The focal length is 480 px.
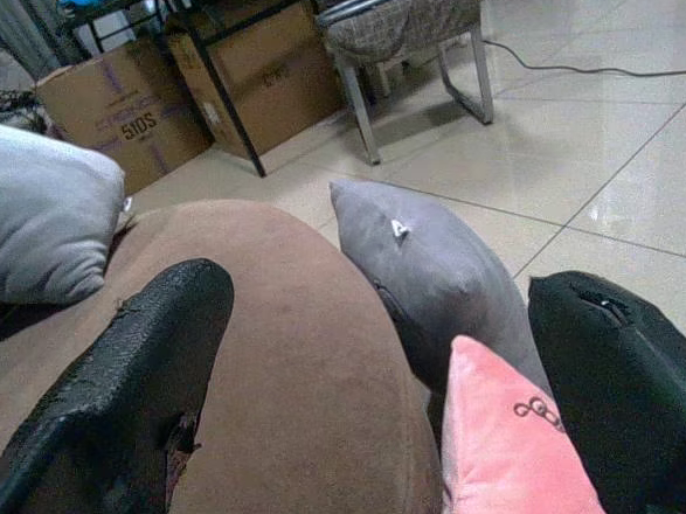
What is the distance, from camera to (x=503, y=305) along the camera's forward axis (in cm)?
44.7

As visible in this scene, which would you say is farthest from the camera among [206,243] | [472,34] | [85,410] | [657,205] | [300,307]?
[472,34]

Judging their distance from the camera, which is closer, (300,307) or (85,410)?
(85,410)

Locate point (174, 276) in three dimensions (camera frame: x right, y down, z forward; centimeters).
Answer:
(-3.1, 0.4, 8.9)

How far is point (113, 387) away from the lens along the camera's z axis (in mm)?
62

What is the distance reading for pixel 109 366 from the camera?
0.064 meters

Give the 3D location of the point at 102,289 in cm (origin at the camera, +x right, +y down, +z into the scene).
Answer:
(-26.1, 3.5, 51.5)

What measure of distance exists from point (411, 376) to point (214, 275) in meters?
0.305

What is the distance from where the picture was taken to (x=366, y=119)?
137.1cm

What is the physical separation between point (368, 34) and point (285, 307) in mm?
1031

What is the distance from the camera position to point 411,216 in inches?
18.72

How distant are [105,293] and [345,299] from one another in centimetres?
26.5

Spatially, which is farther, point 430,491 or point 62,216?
point 62,216

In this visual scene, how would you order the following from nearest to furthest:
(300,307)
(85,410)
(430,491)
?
(85,410) → (430,491) → (300,307)

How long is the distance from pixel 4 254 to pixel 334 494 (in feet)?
1.386

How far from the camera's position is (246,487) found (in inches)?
11.21

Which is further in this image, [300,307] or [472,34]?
[472,34]

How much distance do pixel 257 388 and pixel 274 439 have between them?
0.042 meters

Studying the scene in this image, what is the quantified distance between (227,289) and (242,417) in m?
0.241

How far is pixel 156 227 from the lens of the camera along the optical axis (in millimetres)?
627

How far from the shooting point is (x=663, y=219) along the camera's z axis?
0.890m

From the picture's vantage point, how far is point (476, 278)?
39.8cm

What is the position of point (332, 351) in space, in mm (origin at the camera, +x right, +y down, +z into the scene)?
(-8, 71, 361)
